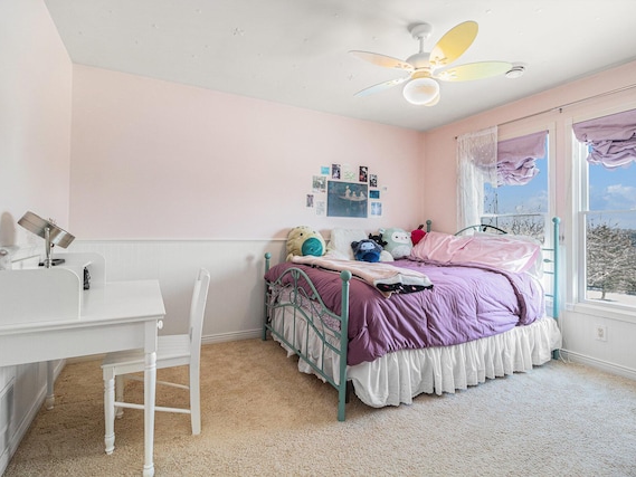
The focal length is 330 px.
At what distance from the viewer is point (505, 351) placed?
8.14ft

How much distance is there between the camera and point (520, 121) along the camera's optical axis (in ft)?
10.6

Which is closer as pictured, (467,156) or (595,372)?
(595,372)

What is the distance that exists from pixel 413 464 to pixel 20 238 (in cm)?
222

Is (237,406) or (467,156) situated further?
(467,156)

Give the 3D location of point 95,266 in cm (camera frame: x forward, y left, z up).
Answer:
(191, 130, -16)

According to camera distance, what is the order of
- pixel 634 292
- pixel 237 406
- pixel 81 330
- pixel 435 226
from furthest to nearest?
pixel 435 226 > pixel 634 292 > pixel 237 406 > pixel 81 330

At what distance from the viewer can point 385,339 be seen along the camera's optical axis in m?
1.87

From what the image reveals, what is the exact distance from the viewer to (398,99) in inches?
129

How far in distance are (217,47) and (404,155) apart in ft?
8.45

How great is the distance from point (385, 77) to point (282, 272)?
6.21 feet

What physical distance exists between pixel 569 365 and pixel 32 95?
13.7 ft

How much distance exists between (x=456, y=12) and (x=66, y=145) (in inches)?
113

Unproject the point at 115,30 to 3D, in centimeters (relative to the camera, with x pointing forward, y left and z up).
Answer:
(220, 135, 139)

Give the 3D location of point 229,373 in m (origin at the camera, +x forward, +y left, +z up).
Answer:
(2.45, 0.66, -1.01)

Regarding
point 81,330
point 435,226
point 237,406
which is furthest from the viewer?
point 435,226

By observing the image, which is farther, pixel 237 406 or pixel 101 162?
pixel 101 162

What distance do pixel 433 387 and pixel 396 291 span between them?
2.38ft

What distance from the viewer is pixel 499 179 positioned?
3.47m

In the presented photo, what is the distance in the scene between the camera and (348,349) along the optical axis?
6.15 feet

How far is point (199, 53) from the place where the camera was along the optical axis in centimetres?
246

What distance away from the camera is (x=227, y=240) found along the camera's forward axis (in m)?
3.16

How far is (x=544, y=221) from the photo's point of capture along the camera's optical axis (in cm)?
307
